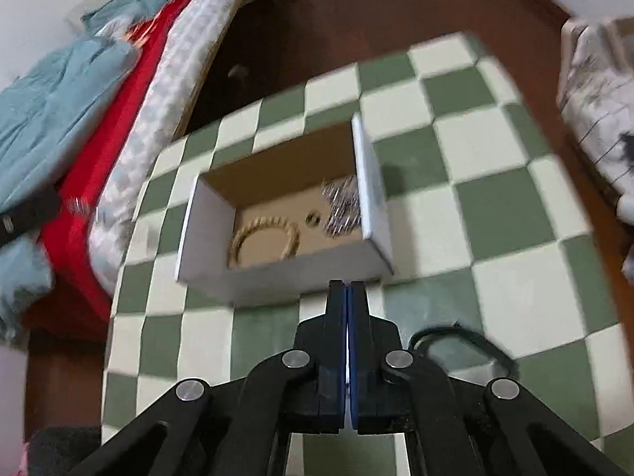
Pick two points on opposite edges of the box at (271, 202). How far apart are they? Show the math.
Actual size ≈ 14.2 cm
Edge pixels: (259, 151), (296, 297)
Apparent size = √((296 − 259)² + (297 − 151)²) = 151 px
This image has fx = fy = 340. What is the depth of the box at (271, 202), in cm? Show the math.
Distance = focal length × actual size ÷ apparent size = 340 × 14.2 ÷ 151 = 32.0 cm
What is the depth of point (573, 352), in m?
0.188
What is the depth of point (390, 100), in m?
0.386
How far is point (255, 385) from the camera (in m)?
0.066
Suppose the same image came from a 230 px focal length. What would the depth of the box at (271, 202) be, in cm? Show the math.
Distance = focal length × actual size ÷ apparent size = 230 × 14.2 ÷ 151 = 21.6 cm
